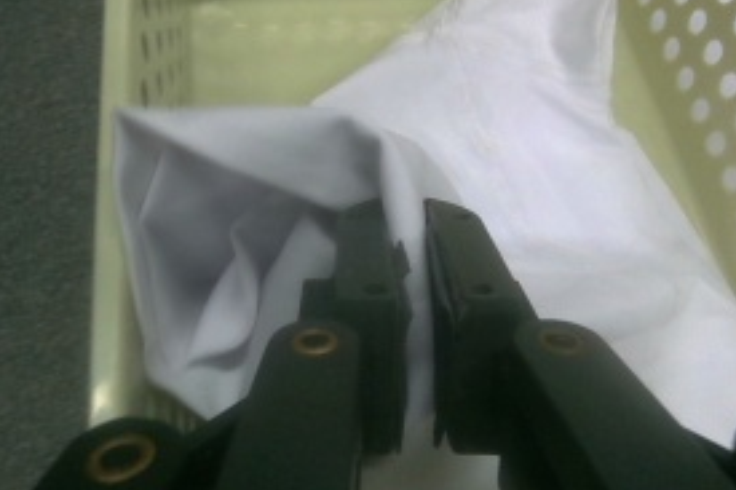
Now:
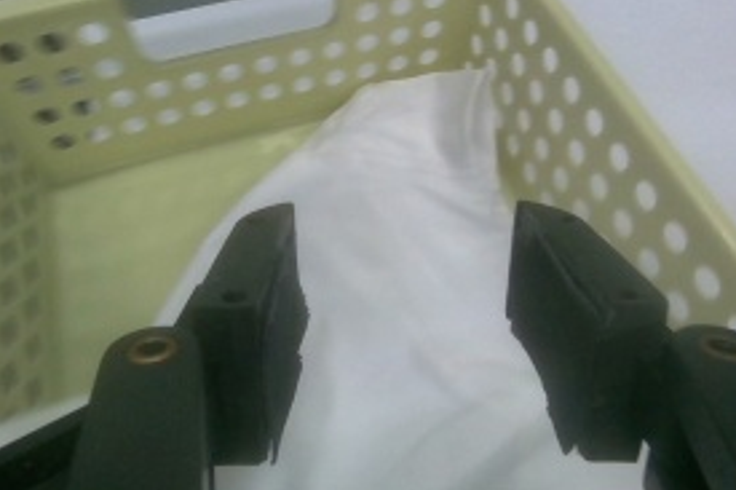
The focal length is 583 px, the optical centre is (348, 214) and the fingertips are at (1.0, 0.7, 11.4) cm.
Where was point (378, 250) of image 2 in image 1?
[490, 149]
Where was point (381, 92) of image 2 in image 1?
out of view
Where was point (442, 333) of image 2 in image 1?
[558, 242]
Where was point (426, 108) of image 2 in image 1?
[547, 8]
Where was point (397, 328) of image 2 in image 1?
[510, 230]
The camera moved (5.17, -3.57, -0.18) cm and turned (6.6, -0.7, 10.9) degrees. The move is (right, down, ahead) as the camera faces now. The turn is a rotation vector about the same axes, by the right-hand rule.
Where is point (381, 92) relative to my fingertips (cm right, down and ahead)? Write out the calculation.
Match in image 1: out of view, so can't triangulate
Depth by eye ≈ 25.5 cm
Right of the camera = (x − centre x) × depth ÷ focal length = (381 − 348) × 25.5 ÷ 583 = 1.4 cm
Down from the camera = (y − centre y) × depth ÷ focal length = (92 − 214) × 25.5 ÷ 583 = -5.3 cm
Offset = (right, down, depth) − fingertips = (1.4, -5.3, 25.5) − (1.0, 0.7, 11.4) = (0.4, -6.0, 14.1) cm
Between the fingers? no
